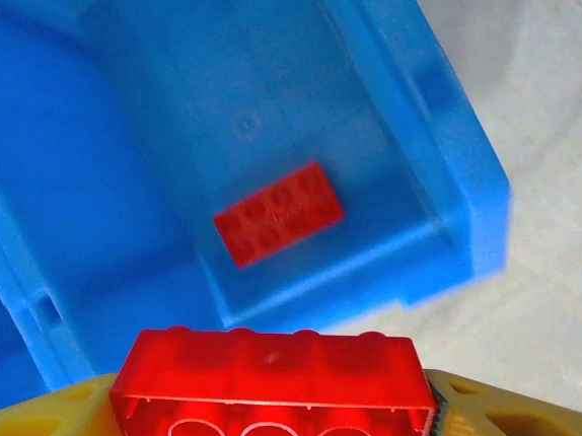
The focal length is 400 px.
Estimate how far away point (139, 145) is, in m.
0.239
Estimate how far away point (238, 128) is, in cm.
22.4
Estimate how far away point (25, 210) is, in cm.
15.0
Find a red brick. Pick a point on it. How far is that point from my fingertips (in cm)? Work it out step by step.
Where the fingertips would meet: at (272, 394), depth ≈ 9.3 cm
Red brick: at (271, 391), depth ≈ 7.6 cm
Forward = object depth - fingertip depth = 7.6 - 9.3 = -1.7 cm
Right of the fingertips ≈ 0.0 cm
Down from the fingertips ≈ -0.7 cm
Straight-line distance = √(forward² + right² + down²) = √((-1.7)² + 0.0² + (-0.7)²) = 1.8 cm
